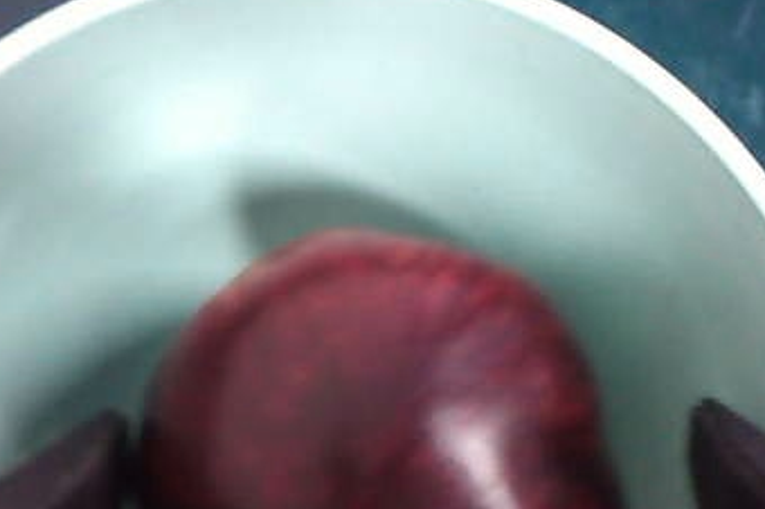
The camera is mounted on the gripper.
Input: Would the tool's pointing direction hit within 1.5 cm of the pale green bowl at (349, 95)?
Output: No
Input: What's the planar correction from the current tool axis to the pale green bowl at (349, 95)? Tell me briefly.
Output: Move 1.0 cm left and 3.3 cm up.
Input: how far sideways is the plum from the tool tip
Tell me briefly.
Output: Approximately 0.4 cm left.
